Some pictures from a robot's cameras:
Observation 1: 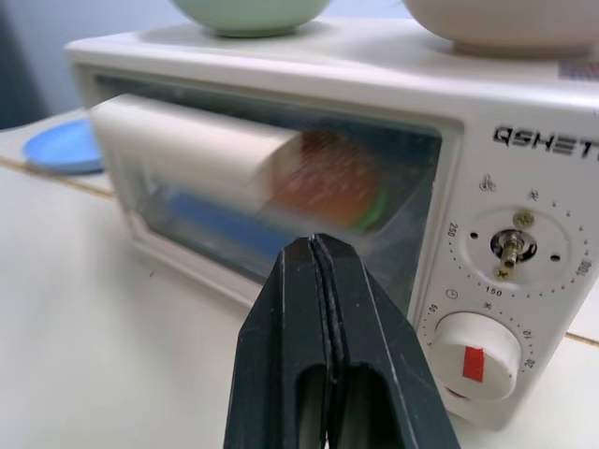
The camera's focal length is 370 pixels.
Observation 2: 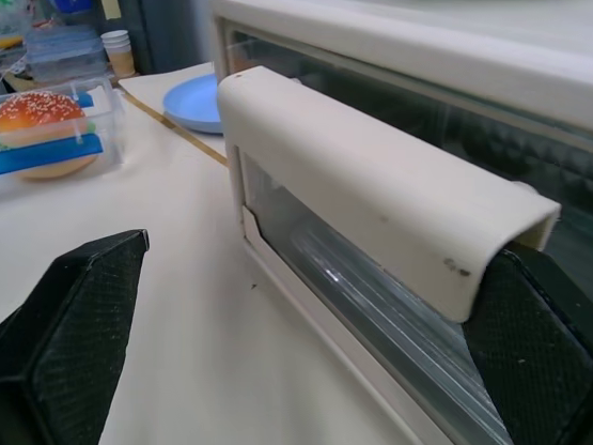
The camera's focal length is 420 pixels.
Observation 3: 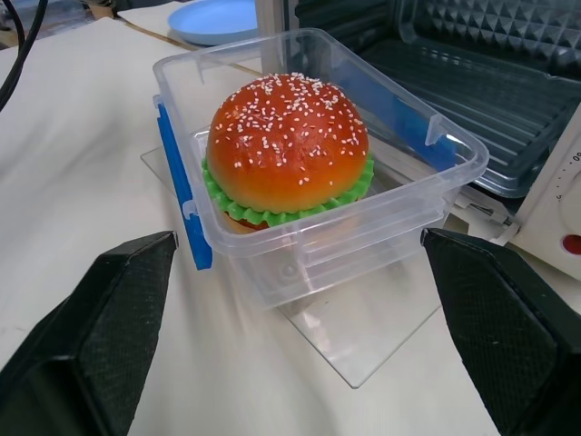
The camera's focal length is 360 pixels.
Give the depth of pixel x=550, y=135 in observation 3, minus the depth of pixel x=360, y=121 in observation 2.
14.0 centimeters

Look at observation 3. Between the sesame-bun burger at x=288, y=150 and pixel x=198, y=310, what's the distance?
11.5 centimeters

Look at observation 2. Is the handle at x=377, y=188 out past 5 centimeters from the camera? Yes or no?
yes

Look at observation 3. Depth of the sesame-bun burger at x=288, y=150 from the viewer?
17.2 centimeters

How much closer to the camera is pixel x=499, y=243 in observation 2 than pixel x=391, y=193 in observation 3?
8.3 centimeters

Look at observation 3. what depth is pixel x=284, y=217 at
18.2 centimeters

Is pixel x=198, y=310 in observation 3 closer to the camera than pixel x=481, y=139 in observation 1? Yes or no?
no

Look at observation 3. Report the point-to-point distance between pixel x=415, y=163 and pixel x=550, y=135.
11.2 centimeters

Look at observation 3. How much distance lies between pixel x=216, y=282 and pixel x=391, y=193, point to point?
12.9 centimeters

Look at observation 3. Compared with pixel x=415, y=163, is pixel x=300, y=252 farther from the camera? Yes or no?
no

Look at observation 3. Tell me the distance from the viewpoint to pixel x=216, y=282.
23.4 centimeters

